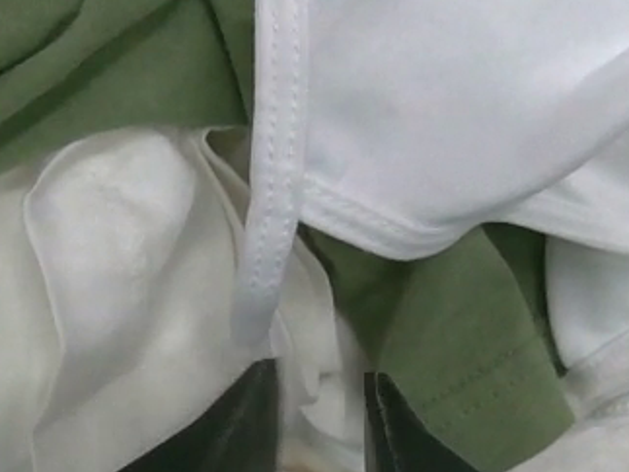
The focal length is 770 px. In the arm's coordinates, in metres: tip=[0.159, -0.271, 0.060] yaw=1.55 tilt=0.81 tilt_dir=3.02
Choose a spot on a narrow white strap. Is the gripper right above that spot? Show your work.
Narrow white strap: at (281, 77)
Going straight down, the gripper lands at: (310, 371)
Offset right in the picture ≈ -0.007 m
Offset up in the picture ≈ 0.055 m
Picture right, in the arm's axes = (cos(yaw), sin(yaw)) = (cos(1.55), sin(1.55)) = (0.021, 1.000)
Picture up, in the arm's axes = (-sin(yaw), cos(yaw)) = (-1.000, 0.021)
Move = offset right · picture right + offset up · picture up = -0.007 · (0.021, 1.000) + 0.055 · (-1.000, 0.021) = (-0.055, -0.006) m
Target = tip + move = (0.159, -0.271) + (-0.055, -0.006) = (0.104, -0.277) m
Distance to move = √((-0.055)² + (-0.006)²) = 0.055 m
Lined up (within 0.02 m)? 0.055 ≥ 0.02, so no
